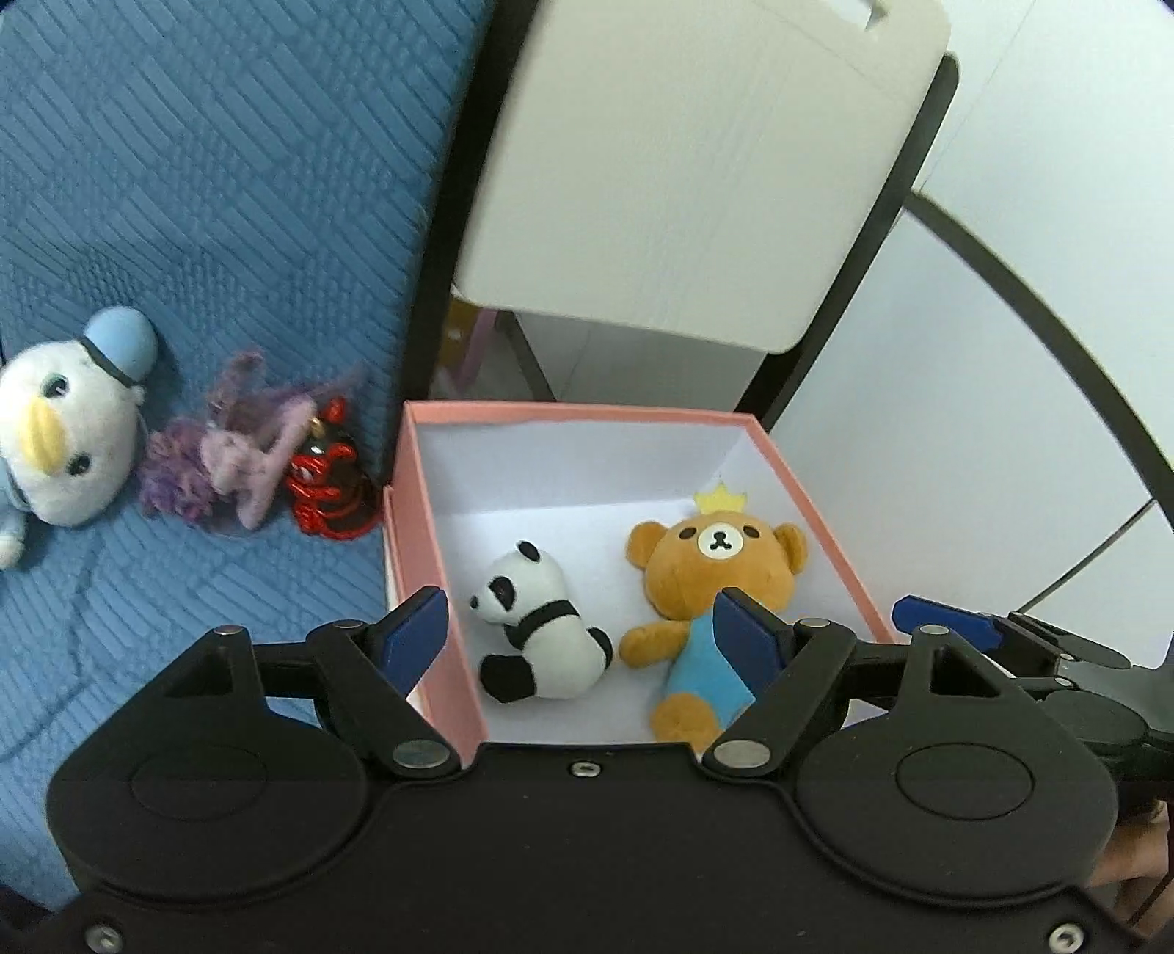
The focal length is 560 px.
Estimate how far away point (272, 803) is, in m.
0.045
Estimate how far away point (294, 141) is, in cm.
25.0
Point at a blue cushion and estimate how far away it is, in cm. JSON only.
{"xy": [230, 170], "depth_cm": 24.8}
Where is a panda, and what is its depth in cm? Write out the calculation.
Pixel: (564, 657)
Endpoints: (489, 579), (570, 698)
Size in the image = √((570 - 489)² + (698 - 579)²) = 144 px
Real size ≈ 9.4 cm
Distance = focal length × real size / size in the image = 560 × 9.4 / 144 = 36.6 cm
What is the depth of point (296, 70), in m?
0.219
